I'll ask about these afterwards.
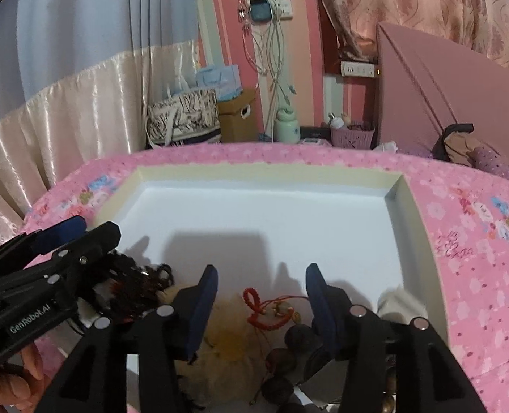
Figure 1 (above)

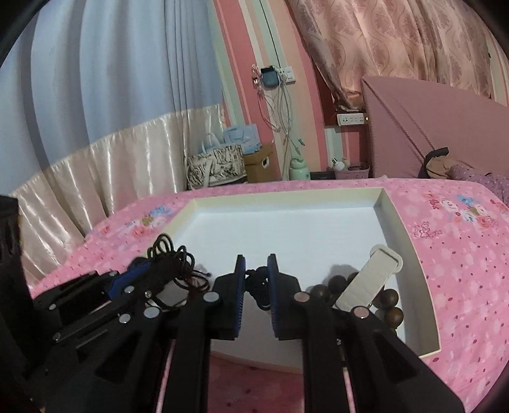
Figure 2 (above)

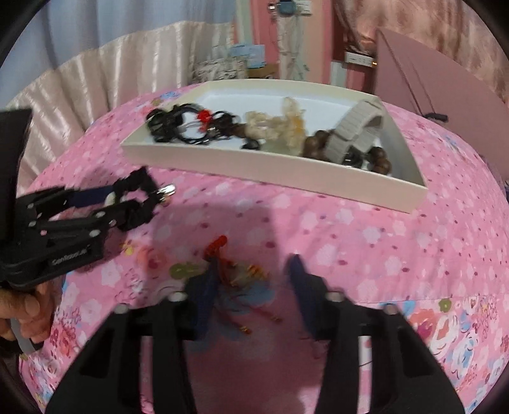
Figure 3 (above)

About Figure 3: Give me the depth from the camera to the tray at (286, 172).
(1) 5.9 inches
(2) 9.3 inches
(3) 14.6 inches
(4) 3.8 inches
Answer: (1) 5.9 inches
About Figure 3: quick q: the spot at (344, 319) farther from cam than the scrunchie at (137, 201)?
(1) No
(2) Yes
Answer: (1) No
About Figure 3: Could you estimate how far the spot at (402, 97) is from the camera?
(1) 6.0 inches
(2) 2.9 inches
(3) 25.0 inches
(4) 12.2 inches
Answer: (3) 25.0 inches
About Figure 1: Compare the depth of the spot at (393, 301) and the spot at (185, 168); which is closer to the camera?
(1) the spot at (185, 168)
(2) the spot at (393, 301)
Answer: (2) the spot at (393, 301)
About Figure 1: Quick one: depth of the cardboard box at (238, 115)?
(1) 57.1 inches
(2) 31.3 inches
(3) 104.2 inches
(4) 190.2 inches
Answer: (2) 31.3 inches
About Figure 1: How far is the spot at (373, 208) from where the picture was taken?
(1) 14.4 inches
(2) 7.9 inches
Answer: (2) 7.9 inches
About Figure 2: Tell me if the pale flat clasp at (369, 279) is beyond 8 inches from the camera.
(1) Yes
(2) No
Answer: (2) No
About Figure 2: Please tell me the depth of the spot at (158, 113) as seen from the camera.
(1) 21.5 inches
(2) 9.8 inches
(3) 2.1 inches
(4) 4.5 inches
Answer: (1) 21.5 inches
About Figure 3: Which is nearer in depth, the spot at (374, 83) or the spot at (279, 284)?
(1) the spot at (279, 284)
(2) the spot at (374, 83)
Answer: (1) the spot at (279, 284)
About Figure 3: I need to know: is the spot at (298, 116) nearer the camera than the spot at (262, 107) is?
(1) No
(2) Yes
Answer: (2) Yes
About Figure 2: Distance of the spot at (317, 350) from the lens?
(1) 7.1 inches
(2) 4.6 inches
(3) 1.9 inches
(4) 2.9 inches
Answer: (3) 1.9 inches
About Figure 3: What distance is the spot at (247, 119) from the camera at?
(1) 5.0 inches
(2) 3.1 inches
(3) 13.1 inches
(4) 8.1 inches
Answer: (4) 8.1 inches
